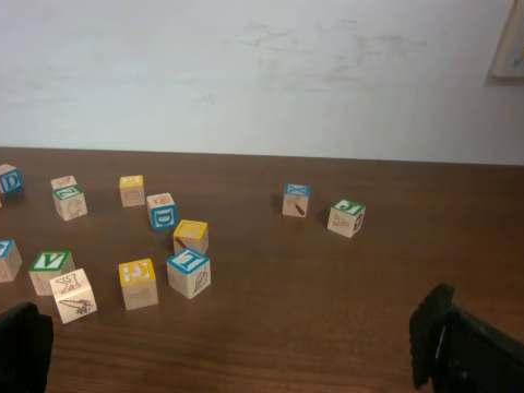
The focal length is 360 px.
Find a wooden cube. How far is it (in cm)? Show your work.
Location: (138, 278)
Edge pixels: (134, 261), (143, 306)
Span in the image = sqrt((143 - 134)**2 + (306 - 261)**2) = 46 px
Actual span ~ 4.2 cm
Distance from the camera = focal length * actual span / span in the image = 360 * 4.2 / 46 = 32.9 cm
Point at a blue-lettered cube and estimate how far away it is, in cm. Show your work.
Location: (189, 263)
Edge pixels: (173, 287), (205, 255)
Span in the image = sqrt((205 - 173)**2 + (287 - 255)**2) = 45 px
Actual span ~ 4.4 cm
Distance from the camera = focal length * actual span / span in the image = 360 * 4.4 / 45 = 35.2 cm
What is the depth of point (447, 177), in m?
0.556
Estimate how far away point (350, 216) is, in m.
0.406
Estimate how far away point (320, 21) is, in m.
0.519
